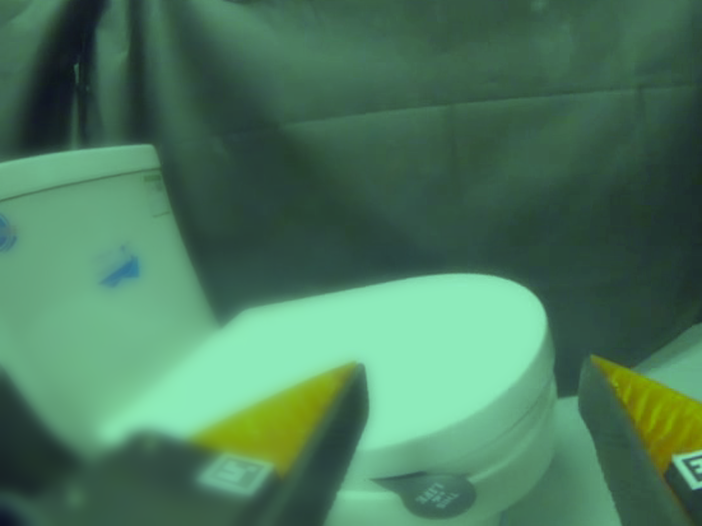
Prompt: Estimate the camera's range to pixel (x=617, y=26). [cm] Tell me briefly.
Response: Relative to the camera, pixel (x=617, y=26) sits at a depth of 52 cm.

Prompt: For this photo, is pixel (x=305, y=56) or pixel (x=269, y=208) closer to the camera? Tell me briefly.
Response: Comparing how far pixel (x=305, y=56) and pixel (x=269, y=208) are from the camera, the nearer is pixel (x=305, y=56).

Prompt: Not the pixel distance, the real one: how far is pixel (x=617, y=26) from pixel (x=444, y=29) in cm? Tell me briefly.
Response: In the real scene, pixel (x=617, y=26) and pixel (x=444, y=29) are separated by 33 cm, point to point.

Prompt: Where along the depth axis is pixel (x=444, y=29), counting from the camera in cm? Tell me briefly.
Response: Pixel (x=444, y=29) has a depth from the camera of 62 cm.

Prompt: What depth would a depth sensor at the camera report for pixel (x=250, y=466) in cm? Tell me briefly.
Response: In this image, the depth of pixel (x=250, y=466) is roughly 9 cm.

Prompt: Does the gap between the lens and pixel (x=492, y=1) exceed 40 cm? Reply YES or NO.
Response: YES.

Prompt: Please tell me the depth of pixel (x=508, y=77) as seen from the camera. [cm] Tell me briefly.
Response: In camera coordinates, pixel (x=508, y=77) has a depth of 62 cm.

